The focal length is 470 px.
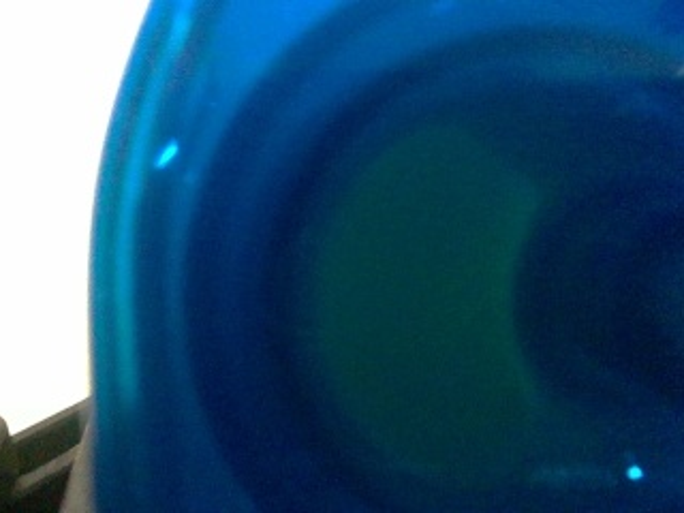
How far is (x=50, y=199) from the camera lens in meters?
0.178

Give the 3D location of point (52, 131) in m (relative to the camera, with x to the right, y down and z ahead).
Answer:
(-0.119, -0.051, 0.179)

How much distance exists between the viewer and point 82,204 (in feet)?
0.587

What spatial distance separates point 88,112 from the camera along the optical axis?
181 millimetres

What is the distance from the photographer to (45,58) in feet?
0.592

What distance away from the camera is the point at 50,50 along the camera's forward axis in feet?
0.593

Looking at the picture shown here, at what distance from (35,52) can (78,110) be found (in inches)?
1.22

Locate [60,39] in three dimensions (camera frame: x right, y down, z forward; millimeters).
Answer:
(-116, -90, 181)

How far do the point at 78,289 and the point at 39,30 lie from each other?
10.9cm

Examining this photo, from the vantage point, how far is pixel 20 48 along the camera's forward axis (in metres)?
0.180

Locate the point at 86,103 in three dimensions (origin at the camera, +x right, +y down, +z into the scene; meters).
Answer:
(-0.105, -0.063, 0.181)

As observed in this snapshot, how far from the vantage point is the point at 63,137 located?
0.180 m

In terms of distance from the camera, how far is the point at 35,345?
0.575 feet

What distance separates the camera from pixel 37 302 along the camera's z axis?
0.577 ft
